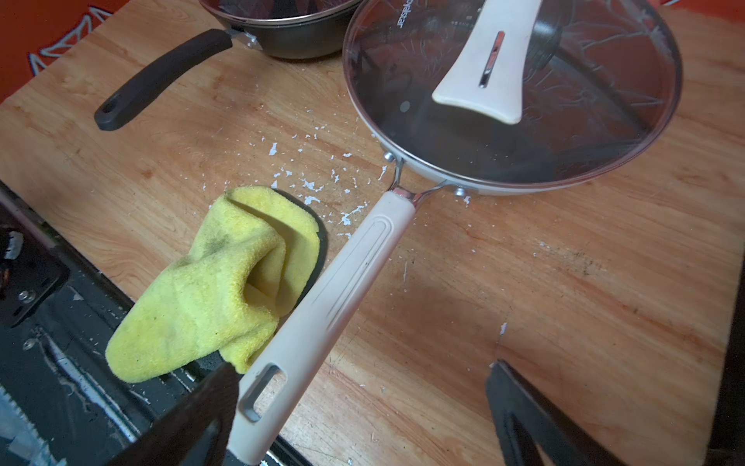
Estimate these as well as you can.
Q1. Check the distance from my fingertips to the cream pan handle at (298, 348). (in mm)
A1. 65

Q2. Tell me the sideways distance I'd have to cover to line up with the black pan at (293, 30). (in mm) Count right as positive.
A2. -90

Q3. is the fluffy yellow cloth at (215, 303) left of the jaws
Answer yes or no.
A3. Yes

Q4. The black pan - up or down from the tool axis in the wrist image?
A4. up

Q5. if the hand moves 200 mm straight ahead, does it still fall short of the fluffy yellow cloth
Answer yes or no.
A5. No

